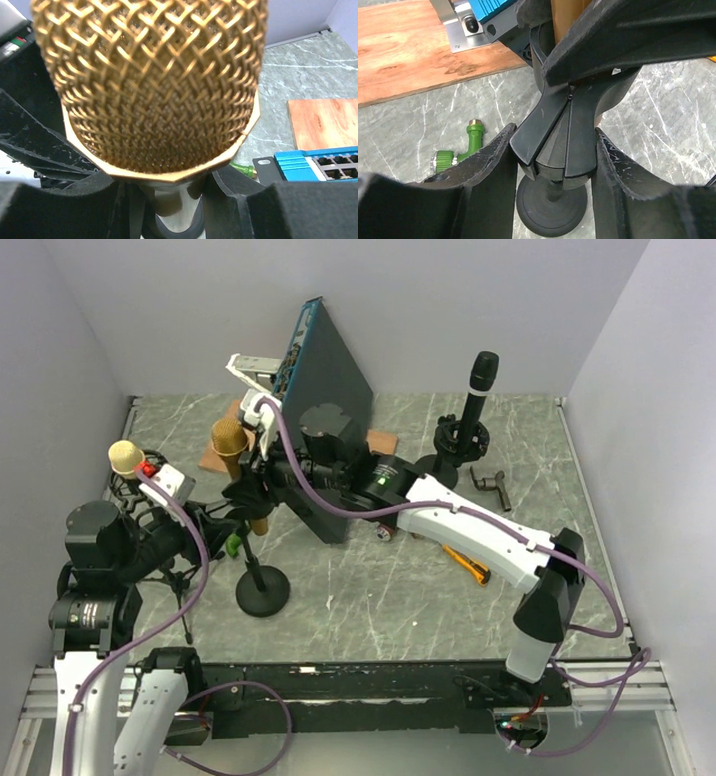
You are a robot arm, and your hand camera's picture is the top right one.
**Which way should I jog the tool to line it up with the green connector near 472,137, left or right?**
Left.

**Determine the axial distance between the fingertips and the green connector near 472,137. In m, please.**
0.135 m.

